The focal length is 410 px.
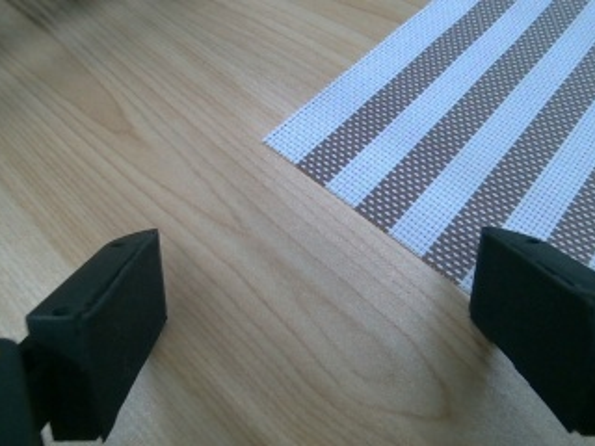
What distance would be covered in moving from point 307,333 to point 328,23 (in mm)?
120

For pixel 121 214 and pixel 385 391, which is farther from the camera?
pixel 121 214

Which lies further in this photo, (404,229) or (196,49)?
(196,49)

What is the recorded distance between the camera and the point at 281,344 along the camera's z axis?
99mm

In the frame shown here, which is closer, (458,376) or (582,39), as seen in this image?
(458,376)

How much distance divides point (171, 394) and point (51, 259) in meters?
0.051

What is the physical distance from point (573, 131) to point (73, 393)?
0.505 feet

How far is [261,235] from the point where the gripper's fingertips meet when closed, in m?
0.015

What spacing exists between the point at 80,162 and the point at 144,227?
3.3 centimetres

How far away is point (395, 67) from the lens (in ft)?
0.477

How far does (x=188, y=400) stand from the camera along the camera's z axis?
92mm

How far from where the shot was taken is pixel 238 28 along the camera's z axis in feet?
0.508

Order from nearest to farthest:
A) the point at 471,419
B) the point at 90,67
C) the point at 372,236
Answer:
1. the point at 471,419
2. the point at 372,236
3. the point at 90,67

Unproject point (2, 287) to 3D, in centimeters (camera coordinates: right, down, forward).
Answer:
(-7.8, 1.7, 10.3)

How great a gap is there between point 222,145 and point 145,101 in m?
0.034

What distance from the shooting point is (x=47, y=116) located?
0.432 ft

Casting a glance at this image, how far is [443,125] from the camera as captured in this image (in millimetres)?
133

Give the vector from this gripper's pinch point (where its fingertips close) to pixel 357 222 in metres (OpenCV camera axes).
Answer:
(0.012, -0.007, 0.003)

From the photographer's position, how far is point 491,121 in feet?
0.440

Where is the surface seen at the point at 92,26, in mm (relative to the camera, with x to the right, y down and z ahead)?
(-80, -77, 154)

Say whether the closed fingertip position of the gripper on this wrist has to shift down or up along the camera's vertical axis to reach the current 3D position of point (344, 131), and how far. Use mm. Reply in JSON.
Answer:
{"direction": "up", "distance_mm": 36}

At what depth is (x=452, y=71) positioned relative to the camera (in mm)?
145

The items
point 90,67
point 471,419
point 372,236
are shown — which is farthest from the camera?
point 90,67

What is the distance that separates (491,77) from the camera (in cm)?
14.4

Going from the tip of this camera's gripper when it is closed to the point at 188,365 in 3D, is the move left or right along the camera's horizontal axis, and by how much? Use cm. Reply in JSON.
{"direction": "left", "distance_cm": 3.1}

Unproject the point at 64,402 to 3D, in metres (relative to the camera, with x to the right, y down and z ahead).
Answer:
(-0.035, 0.027, 0.059)
